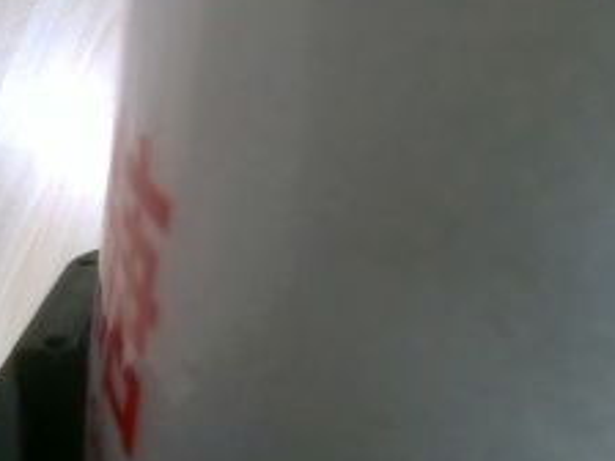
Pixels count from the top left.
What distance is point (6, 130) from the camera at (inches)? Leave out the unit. 8.7
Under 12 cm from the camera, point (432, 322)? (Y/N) Y.
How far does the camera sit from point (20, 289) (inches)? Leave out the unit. 10.7
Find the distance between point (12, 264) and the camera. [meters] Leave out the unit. 0.256
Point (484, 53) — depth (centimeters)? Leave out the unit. 5.0
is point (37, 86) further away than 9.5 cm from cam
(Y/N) Y.
